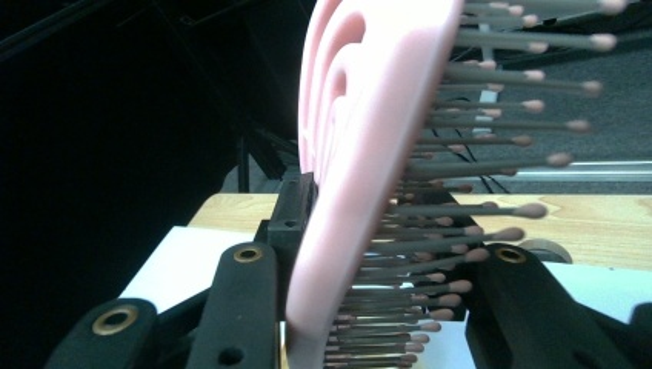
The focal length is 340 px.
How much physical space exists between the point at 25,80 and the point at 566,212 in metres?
1.214

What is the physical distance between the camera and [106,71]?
1.056 meters

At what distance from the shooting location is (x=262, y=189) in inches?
66.45

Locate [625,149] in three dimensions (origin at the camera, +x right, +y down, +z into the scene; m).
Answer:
(0.938, -0.107, 1.039)

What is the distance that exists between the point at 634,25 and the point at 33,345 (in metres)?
2.450

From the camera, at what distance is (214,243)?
512 millimetres

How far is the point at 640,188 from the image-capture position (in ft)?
2.968

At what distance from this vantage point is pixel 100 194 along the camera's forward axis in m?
1.045

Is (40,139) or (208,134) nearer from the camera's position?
(40,139)

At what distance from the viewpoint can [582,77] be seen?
1.336 metres

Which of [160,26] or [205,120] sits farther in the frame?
[205,120]

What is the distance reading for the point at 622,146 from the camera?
105.2cm

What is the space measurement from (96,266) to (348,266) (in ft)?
4.055

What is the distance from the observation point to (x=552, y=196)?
0.356m

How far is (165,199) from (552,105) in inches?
60.37

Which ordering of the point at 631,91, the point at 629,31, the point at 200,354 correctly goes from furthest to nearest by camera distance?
the point at 629,31, the point at 631,91, the point at 200,354

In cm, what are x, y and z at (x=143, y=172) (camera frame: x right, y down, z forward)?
(-64.0, -3.9, 117.3)
